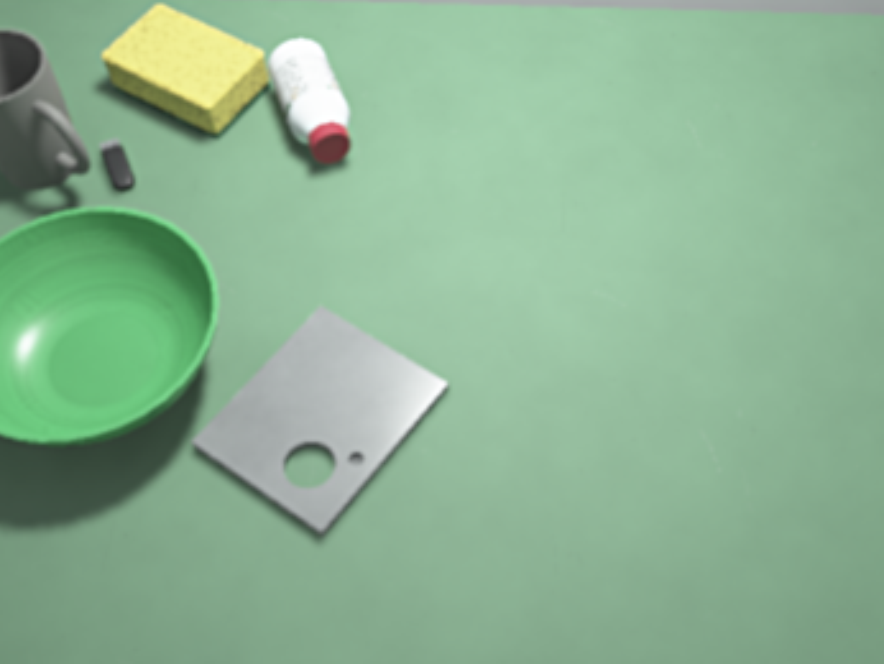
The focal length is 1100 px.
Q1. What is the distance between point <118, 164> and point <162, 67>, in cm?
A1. about 8.3cm

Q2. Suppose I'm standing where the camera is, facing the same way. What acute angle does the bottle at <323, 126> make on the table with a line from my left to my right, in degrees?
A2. about 70°

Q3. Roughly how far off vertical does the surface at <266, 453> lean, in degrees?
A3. about 90°

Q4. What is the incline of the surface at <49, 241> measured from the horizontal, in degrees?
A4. about 66°

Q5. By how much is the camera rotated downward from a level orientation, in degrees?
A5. about 56°

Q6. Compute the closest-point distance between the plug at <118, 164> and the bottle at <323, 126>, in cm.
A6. about 12.2cm

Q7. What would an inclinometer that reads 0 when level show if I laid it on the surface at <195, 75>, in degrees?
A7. about 0°

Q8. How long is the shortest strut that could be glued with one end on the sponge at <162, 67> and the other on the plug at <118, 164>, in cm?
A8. about 4.1cm

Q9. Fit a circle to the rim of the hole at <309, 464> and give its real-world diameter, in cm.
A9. about 3.3cm

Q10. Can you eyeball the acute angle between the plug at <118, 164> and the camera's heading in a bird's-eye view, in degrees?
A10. about 18°

